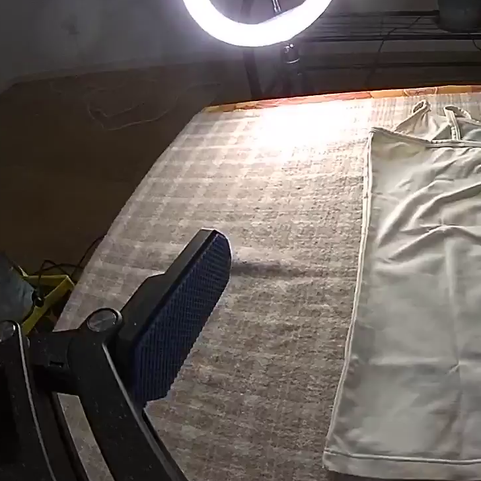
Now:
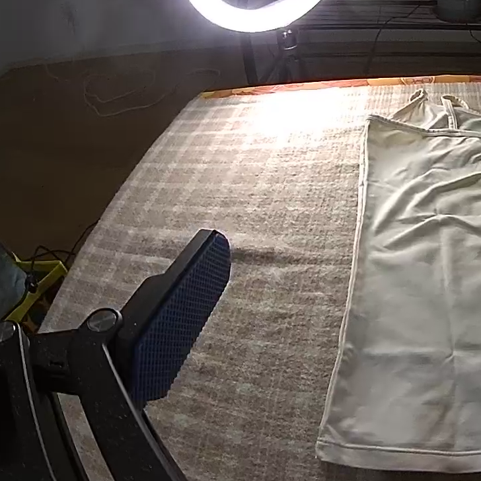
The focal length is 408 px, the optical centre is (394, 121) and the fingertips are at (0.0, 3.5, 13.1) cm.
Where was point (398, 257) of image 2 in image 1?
[403, 268]
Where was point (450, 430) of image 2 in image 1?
[457, 439]
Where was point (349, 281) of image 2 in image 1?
[354, 292]
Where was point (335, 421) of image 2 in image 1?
[342, 432]
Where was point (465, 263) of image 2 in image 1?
[470, 273]
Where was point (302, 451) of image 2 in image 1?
[309, 461]
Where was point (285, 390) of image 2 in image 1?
[291, 401]
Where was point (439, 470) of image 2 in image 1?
[446, 479]
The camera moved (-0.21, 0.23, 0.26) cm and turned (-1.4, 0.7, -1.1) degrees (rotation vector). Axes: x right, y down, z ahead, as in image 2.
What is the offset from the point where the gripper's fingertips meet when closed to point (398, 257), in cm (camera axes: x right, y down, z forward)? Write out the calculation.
Match in image 1: (403, 268)
Lens distortion: small
Without the rotation = (403, 268) rotated by (1.4, -0.7, 1.1) degrees = (395, 257)
Shift in x = 395 − 398 = -3 px, too small to triangulate
Depth by eye ≈ 34.9 cm
Right of the camera ≈ 0.3 cm
Down from the camera ≈ 12.1 cm
Offset = (right, down, depth) − fingertips = (0.3, 12.1, 34.9) − (0.0, 3.5, 13.1) = (0.3, 8.6, 21.8) cm
Between the fingers? no
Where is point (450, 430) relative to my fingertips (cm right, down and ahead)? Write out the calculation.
Match in image 1: (457, 439)
Lens distortion: too large to triangulate
Depth by eye ≈ 21.2 cm
Right of the camera ≈ 3.8 cm
Down from the camera ≈ 20.6 cm
Offset = (right, down, depth) − fingertips = (3.8, 20.6, 21.2) − (0.0, 3.5, 13.1) = (3.8, 17.1, 8.1) cm
Between the fingers? no
